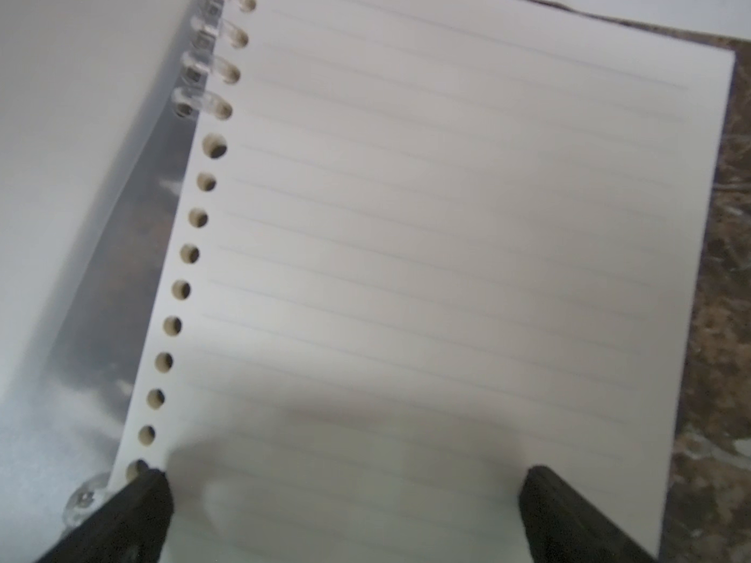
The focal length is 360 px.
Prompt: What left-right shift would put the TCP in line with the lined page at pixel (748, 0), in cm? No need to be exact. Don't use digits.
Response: Right twelve centimetres

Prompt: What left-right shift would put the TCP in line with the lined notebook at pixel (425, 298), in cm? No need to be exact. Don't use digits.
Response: Right two centimetres

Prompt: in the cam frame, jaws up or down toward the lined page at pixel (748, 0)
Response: Up

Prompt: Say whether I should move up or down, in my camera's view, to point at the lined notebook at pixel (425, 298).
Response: Up

